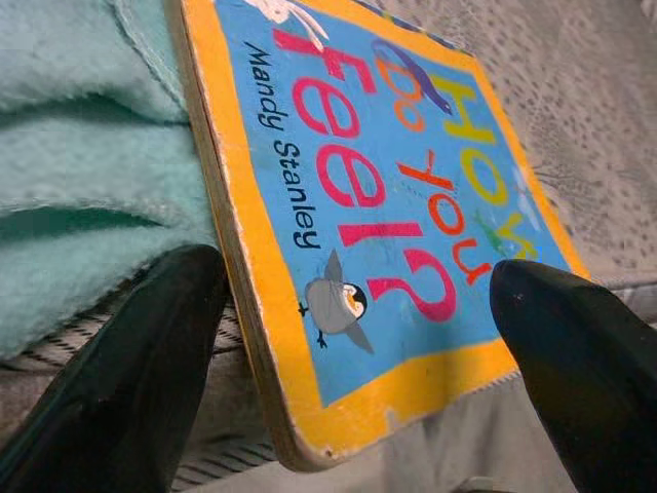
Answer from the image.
> Tell me: the point at x=357, y=57 or the point at x=82, y=39, which is nearer the camera?
point at x=82, y=39
> Tell me: the point at x=550, y=226 or the point at x=576, y=175, which is nearer the camera?
point at x=550, y=226
> Tell me: the point at x=213, y=212 or the point at x=432, y=264, which is nearer the camera?
point at x=213, y=212
> Work out how far the point at x=391, y=278 is from the camera's viewpoint. I need it in m.
0.117
> how far the point at x=576, y=175 from the point at x=391, y=278
I need it in m.
0.226
